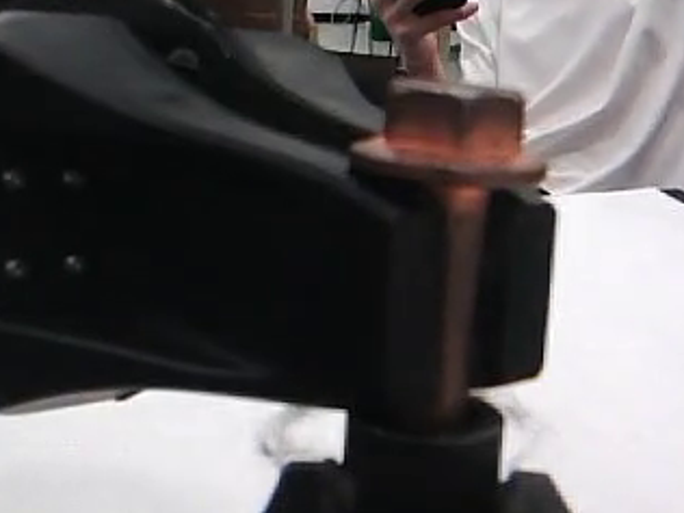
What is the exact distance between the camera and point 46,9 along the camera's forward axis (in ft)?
0.494

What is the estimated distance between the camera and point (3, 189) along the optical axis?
0.131 meters

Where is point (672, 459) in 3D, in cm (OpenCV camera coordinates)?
(14.5, 8.9, 45.3)

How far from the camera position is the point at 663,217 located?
0.744 meters

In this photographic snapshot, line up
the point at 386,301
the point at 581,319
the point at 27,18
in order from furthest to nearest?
1. the point at 581,319
2. the point at 27,18
3. the point at 386,301

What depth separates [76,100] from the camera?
12.3 cm

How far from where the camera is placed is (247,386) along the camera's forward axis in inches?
4.35

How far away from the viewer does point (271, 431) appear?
18.28 inches

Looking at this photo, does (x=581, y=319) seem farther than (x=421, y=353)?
Yes

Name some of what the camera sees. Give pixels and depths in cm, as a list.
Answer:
- short black cylindrical sleeve (418, 472): 10.7 cm
- copper-coloured hex-head bolt (455, 156): 9.9 cm

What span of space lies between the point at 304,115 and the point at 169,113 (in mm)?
26

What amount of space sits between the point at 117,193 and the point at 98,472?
333mm

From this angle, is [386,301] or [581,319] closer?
[386,301]

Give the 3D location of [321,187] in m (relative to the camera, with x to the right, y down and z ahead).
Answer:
(-0.002, -0.007, 0.101)

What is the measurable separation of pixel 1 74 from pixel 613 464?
0.375 m

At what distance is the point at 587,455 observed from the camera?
0.454 m

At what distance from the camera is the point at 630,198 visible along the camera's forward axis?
0.781 m
